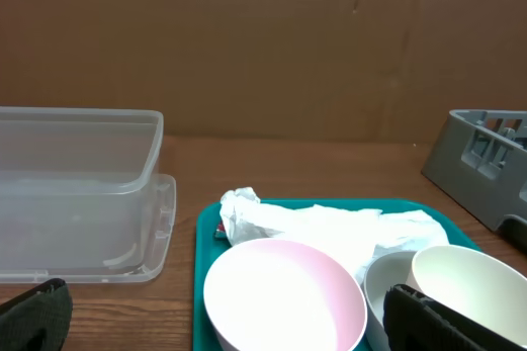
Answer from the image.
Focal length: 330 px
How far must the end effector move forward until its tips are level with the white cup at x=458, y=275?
4.2 inches.
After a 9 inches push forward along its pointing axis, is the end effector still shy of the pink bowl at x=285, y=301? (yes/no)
No.
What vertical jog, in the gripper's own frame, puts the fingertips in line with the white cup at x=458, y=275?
Move the gripper 3.5 inches down.
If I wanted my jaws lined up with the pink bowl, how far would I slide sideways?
I'd say 1.9 inches to the right.
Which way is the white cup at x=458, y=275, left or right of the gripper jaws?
Right!
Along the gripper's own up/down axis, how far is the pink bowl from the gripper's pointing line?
5.8 inches down relative to the gripper axis.
